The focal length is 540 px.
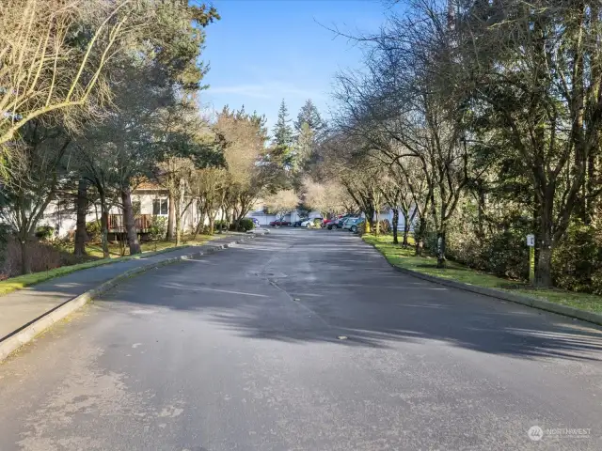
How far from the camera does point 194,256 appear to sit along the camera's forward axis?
25.4m

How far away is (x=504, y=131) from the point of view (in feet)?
45.3

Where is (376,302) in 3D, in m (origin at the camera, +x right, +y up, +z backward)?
(1.62, -1.64, -11.53)

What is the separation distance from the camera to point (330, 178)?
41.8m

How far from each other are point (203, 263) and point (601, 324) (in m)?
15.7

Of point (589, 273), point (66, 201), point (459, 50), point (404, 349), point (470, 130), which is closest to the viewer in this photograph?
point (404, 349)

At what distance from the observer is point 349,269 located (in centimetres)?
1962

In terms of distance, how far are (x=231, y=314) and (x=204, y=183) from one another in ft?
96.7

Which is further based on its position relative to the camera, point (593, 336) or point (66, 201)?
point (66, 201)

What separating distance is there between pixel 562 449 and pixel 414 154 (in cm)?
1864

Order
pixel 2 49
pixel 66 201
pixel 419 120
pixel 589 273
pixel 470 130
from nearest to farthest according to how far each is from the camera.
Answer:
pixel 2 49, pixel 589 273, pixel 470 130, pixel 419 120, pixel 66 201

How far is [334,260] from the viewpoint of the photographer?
23422 mm

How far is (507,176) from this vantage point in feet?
58.6

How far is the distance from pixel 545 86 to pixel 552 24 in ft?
5.00

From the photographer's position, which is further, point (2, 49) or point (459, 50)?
point (459, 50)

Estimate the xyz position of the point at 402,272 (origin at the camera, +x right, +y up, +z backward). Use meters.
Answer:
(3.53, -1.66, -18.84)

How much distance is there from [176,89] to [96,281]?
65.8ft

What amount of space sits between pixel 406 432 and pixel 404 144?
17673mm

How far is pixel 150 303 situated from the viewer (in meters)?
11.3

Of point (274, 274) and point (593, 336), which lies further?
point (274, 274)

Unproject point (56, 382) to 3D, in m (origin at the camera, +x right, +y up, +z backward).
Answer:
(-2.65, -1.71, -5.88)

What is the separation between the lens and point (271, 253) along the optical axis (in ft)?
93.1

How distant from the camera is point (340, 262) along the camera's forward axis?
22.5 m
